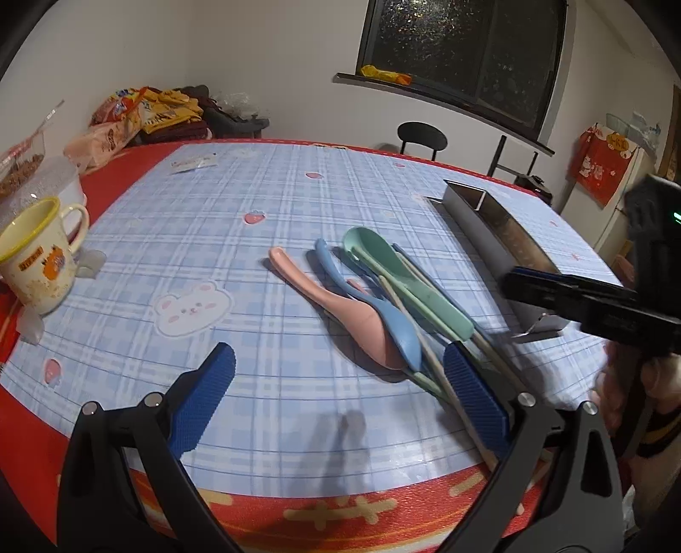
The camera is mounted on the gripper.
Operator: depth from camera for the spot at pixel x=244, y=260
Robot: From the lens, the spot at pixel x=244, y=260 is about 23.2 cm away.
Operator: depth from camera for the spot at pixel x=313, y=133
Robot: From the lens, the spot at pixel x=313, y=133 is about 117.6 cm away.
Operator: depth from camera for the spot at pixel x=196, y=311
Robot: From the lens, the spot at pixel x=196, y=311 is about 18.0 cm away.
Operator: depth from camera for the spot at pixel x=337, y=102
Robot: From the lens, the spot at pixel x=337, y=102 is about 108.2 cm away.
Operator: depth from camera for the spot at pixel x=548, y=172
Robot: From the lens, the spot at pixel x=548, y=172 is about 138.4 cm away.
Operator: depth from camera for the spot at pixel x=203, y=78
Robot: From the lens, the spot at pixel x=203, y=78 is about 86.9 cm away.
